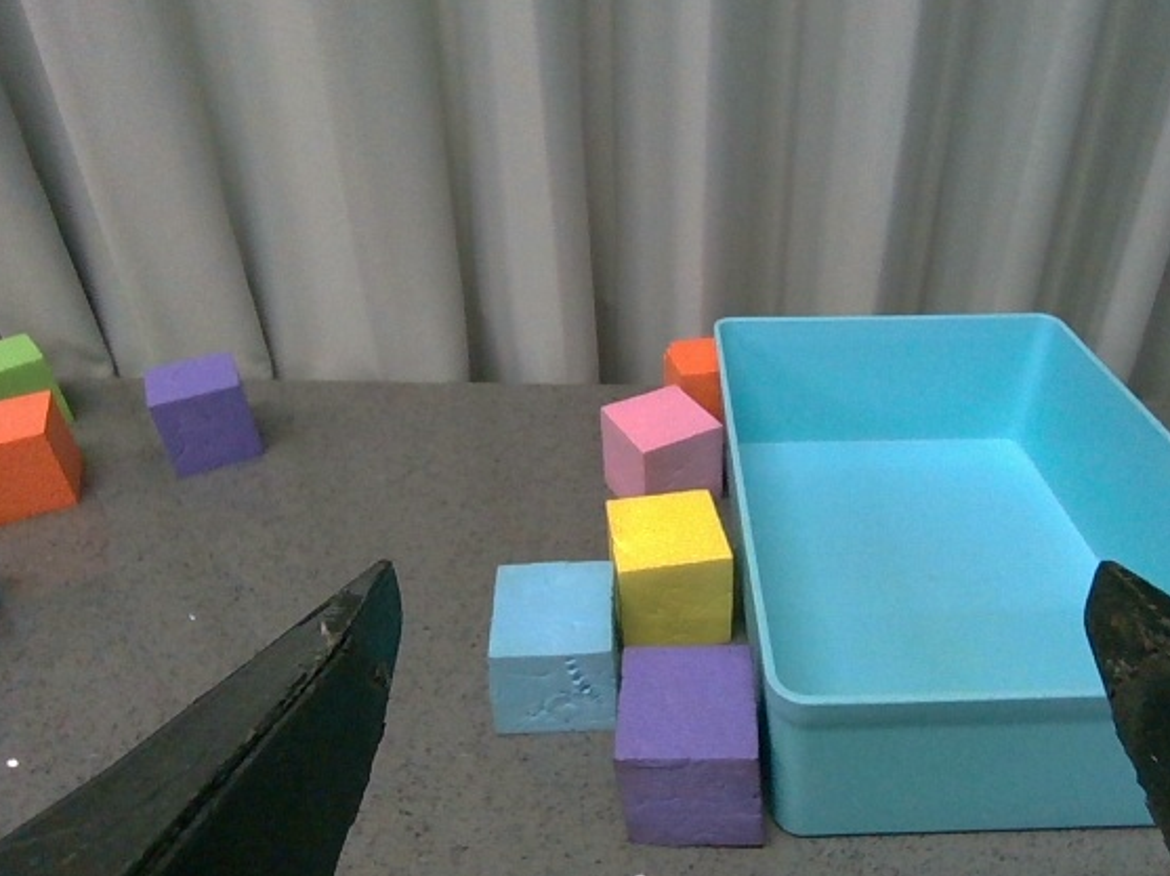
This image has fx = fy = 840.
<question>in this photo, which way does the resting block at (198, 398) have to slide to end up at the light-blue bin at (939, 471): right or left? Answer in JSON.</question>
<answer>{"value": "right"}</answer>
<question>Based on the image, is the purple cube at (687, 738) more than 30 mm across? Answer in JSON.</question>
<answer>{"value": true}</answer>
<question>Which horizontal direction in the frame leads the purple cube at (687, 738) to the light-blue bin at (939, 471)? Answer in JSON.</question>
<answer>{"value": "right"}</answer>
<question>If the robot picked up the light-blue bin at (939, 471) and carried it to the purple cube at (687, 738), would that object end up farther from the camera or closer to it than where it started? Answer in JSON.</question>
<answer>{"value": "closer"}</answer>
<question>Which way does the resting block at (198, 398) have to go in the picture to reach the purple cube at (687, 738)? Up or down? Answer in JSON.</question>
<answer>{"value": "down"}</answer>
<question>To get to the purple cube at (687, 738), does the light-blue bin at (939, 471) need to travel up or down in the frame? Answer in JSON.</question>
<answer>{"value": "down"}</answer>
